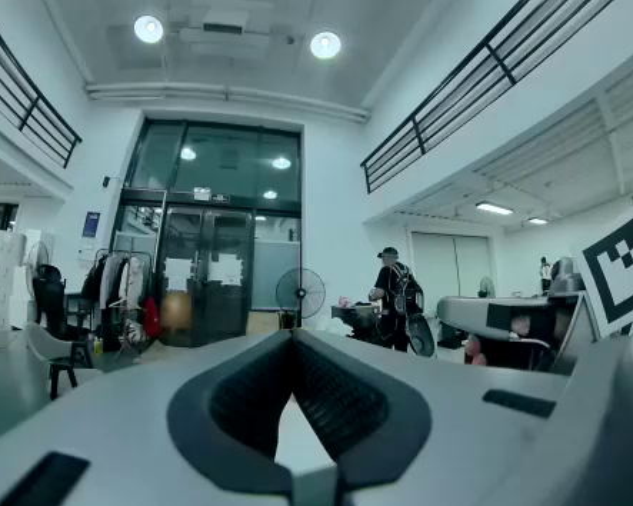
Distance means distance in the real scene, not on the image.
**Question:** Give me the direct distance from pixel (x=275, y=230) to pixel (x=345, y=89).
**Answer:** 3.88 m

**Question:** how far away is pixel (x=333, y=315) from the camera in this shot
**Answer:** 3.60 m

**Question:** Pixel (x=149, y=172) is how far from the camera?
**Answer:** 3.48 m

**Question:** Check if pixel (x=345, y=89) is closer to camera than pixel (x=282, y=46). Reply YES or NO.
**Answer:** NO

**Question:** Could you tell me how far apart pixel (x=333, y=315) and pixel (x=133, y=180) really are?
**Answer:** 4.70 m

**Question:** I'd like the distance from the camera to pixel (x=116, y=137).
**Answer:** 2.91 m

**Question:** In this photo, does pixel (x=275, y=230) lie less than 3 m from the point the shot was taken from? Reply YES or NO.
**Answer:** NO

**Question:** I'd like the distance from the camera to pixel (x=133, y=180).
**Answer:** 3.35 m

